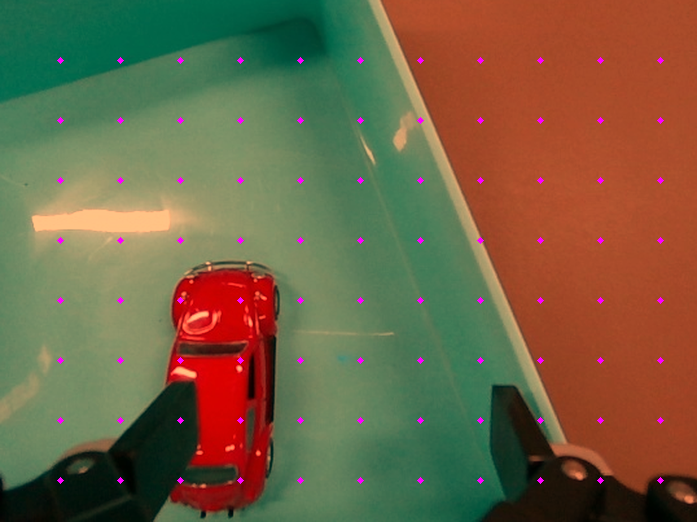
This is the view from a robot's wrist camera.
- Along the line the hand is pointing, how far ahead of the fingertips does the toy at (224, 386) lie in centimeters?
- 4.2 cm
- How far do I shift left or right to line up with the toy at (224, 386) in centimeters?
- 5.4 cm left
